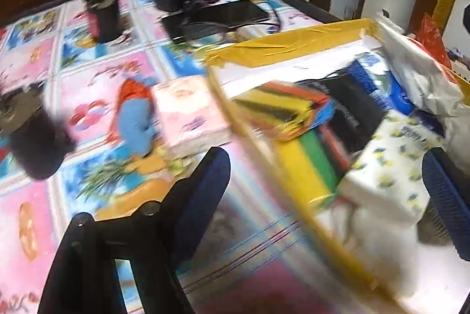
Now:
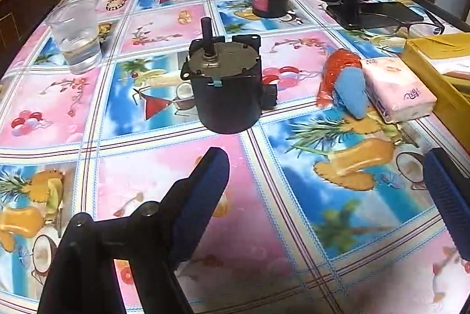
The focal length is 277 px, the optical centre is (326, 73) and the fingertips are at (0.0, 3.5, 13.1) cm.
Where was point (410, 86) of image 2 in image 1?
[196, 114]
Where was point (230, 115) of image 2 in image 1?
[39, 162]
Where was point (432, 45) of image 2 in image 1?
[247, 53]
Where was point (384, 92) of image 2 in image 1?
[166, 124]
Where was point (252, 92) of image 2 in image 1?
[46, 139]
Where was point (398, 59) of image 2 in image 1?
[199, 77]
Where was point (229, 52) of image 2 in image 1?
[23, 103]
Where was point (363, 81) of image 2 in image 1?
[148, 113]
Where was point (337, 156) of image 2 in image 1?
[117, 201]
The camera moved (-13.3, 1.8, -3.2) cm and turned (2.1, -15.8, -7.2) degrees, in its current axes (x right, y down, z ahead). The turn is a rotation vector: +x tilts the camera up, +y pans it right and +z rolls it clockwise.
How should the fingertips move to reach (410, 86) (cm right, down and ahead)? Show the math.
Same point in image 1: (196, 114)
Lens distortion: too large to triangulate
Depth by eye ≈ 26.2 cm
Right of the camera ≈ 8.3 cm
Down from the camera ≈ 1.3 cm
From the fingertips = (right, down, depth) − fingertips = (8.3, 1.3, 26.2) − (0.0, 3.5, 13.1) = (8.3, -2.2, 13.1) cm
Between the fingers? no
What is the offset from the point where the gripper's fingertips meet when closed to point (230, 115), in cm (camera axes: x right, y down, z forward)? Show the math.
Same point in image 1: (39, 162)
Lens distortion: too large to triangulate
Depth by eye ≈ 20.5 cm
Right of the camera ≈ -7.5 cm
Down from the camera ≈ 3.2 cm
From the fingertips = (right, down, depth) − fingertips = (-7.5, 3.2, 20.5) − (0.0, 3.5, 13.1) = (-7.5, -0.3, 7.4) cm
Between the fingers? no
